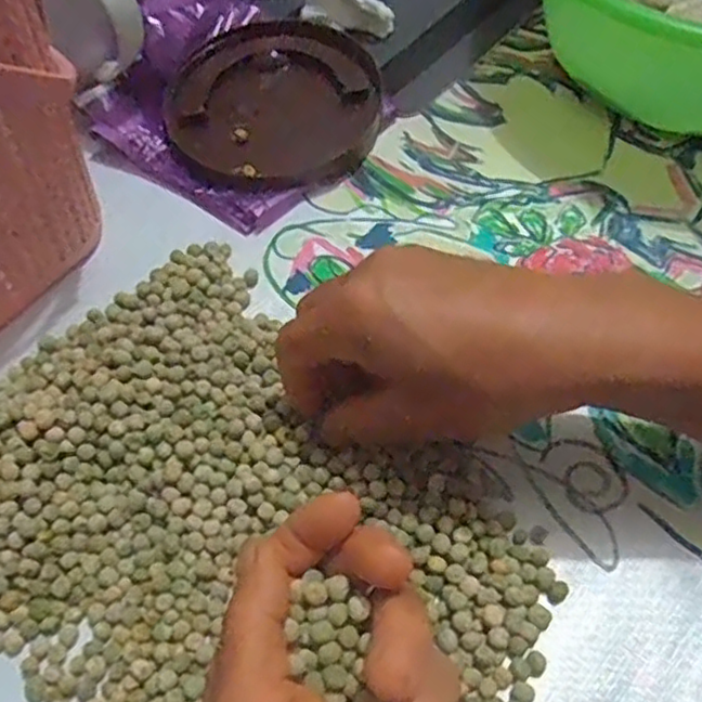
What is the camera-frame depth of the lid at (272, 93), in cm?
39.9
